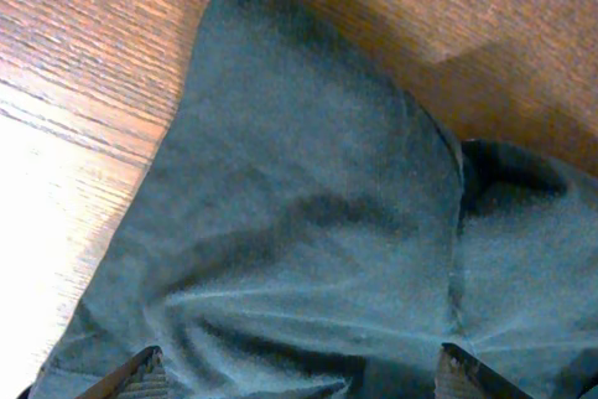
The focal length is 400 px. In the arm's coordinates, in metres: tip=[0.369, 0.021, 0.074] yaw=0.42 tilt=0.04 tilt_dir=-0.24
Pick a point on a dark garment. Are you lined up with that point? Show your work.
Dark garment: at (334, 242)
Spot straight below the gripper: (297, 235)
Gap right in the picture ≈ 0.014 m
Gap up in the picture ≈ -0.002 m
Picture right, in the arm's axes = (cos(yaw), sin(yaw)) = (cos(0.42), sin(0.42)) = (0.913, 0.408)
Picture up, in the arm's axes = (-sin(yaw), cos(yaw)) = (-0.408, 0.913)
Move = gap right * picture right + gap up * picture up = 0.014 * (0.913, 0.408) + (-0.002) * (-0.408, 0.913) = (0.014, 0.004) m
Goal = tip + move = (0.369, 0.021) + (0.014, 0.004) = (0.383, 0.025) m
Length of the move = sqrt(0.014^2 + 0.004^2) = 0.015 m
Lined up (within 0.02 m)? 0.015 < 0.02, so yes
